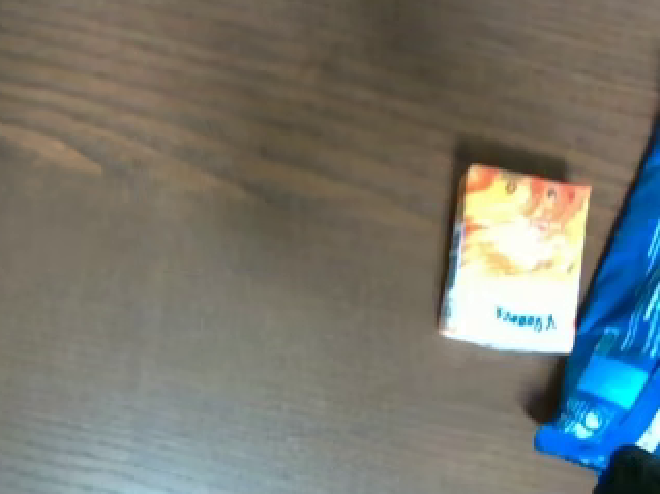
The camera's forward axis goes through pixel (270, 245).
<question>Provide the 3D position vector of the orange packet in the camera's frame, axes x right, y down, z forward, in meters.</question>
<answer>(0.104, -0.001, 0.286)</answer>
